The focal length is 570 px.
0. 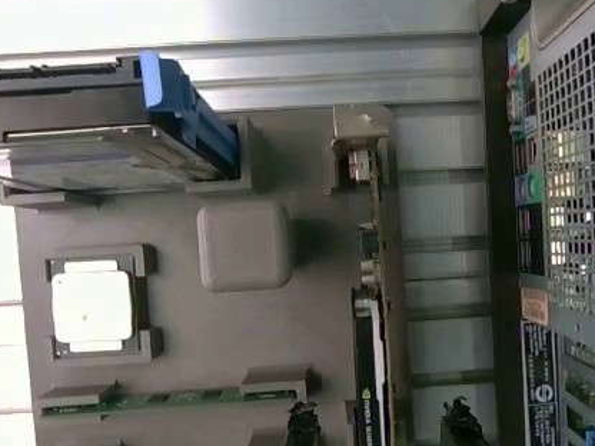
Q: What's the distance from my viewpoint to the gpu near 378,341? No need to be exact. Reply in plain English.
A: 25cm.
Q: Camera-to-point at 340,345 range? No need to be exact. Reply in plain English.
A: Depth: 32cm.
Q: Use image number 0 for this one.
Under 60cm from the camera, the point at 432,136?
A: yes
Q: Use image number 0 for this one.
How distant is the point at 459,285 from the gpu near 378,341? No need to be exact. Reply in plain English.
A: It comes to 10cm.
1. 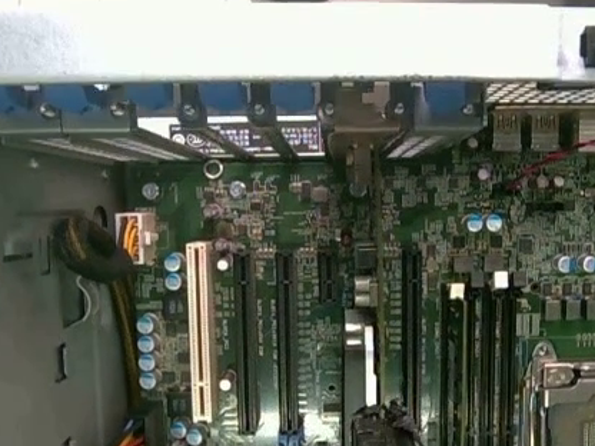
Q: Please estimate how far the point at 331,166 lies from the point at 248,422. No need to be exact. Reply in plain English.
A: About 13cm apart.
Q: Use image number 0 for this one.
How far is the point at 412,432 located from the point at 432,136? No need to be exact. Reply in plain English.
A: Somewhere around 18cm.
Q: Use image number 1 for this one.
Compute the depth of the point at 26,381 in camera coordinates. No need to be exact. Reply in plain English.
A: It's 20cm away.
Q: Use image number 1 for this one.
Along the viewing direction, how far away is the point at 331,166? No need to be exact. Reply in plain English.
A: Roughly 28cm.
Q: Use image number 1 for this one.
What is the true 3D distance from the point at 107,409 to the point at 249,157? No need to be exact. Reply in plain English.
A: Straight line: 14cm.
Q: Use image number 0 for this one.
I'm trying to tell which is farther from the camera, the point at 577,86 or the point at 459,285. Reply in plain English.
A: The point at 459,285 is more distant.
